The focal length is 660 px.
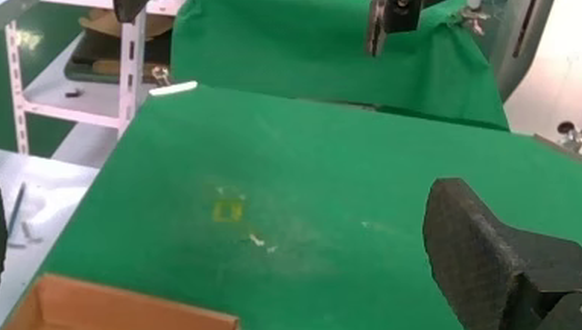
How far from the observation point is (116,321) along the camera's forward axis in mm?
554

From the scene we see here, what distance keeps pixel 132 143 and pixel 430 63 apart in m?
0.806

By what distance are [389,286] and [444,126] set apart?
13.77 inches

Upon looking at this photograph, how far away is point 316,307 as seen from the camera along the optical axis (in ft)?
2.103

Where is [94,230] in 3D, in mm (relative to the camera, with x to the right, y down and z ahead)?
(-207, 69, 675)

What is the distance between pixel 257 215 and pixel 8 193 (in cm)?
38.5

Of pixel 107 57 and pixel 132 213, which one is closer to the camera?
pixel 132 213

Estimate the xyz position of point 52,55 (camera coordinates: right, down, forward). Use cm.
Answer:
(-87.9, -40.6, 232.6)

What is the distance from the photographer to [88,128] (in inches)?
78.55

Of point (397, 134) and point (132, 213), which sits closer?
point (132, 213)

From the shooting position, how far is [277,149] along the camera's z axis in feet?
2.804

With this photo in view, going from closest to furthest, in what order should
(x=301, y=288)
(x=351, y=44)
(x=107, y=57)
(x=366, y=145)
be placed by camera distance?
(x=301, y=288) < (x=366, y=145) < (x=351, y=44) < (x=107, y=57)

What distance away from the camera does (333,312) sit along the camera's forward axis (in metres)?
0.640

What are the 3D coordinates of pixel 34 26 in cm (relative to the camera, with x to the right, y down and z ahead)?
(-102.7, -55.8, 251.0)

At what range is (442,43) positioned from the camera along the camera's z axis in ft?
4.652

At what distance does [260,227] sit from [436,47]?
0.834m

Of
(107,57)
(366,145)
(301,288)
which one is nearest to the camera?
(301,288)

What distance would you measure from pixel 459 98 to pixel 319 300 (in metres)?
0.850

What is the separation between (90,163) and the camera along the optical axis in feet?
6.049

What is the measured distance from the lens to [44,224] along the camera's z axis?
0.844m

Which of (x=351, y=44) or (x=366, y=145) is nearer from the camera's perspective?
(x=366, y=145)

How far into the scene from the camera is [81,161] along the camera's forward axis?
1845mm

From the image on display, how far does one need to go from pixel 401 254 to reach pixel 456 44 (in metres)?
0.792
